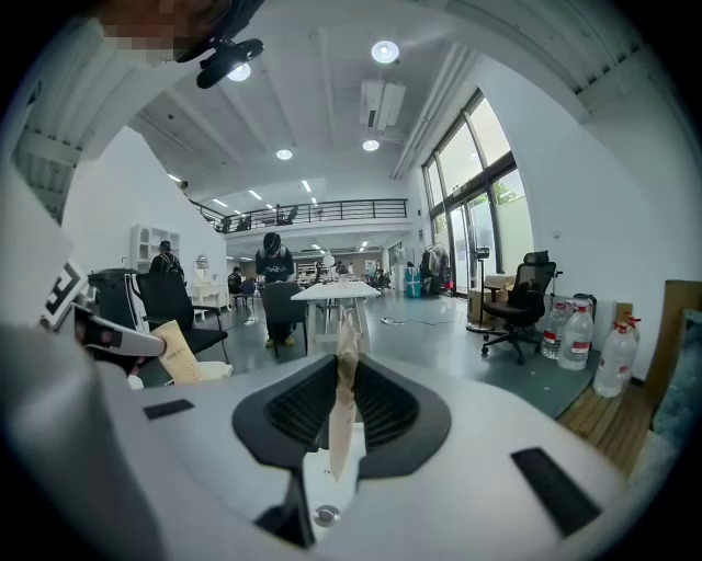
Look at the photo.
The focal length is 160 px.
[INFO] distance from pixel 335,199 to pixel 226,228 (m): 4.80
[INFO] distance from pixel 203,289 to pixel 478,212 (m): 6.26
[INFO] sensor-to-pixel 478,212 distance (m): 2.87
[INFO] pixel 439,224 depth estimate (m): 4.39
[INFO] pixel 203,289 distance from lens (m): 3.02
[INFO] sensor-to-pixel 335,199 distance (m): 5.92
